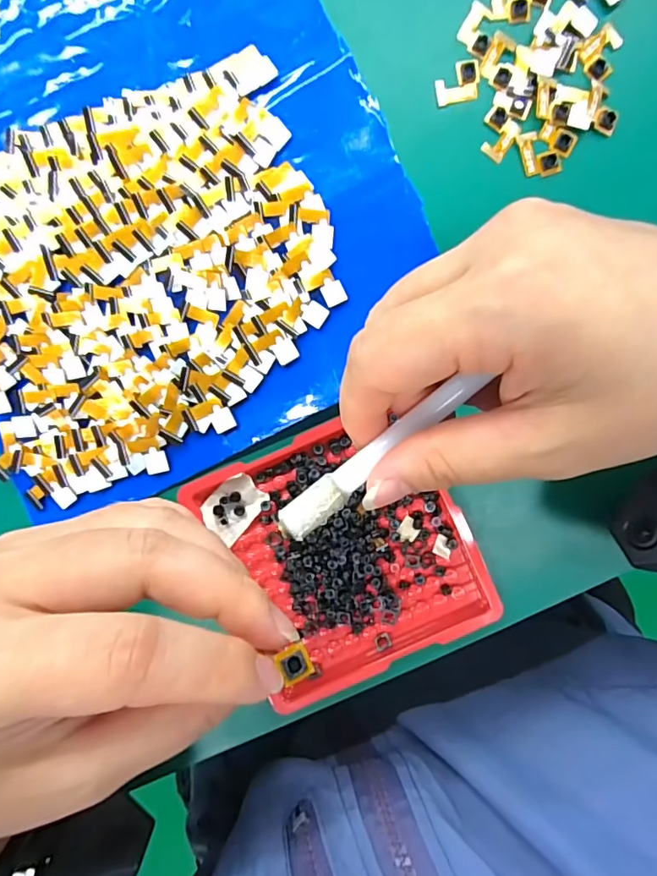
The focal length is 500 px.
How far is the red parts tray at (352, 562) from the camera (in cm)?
20.2
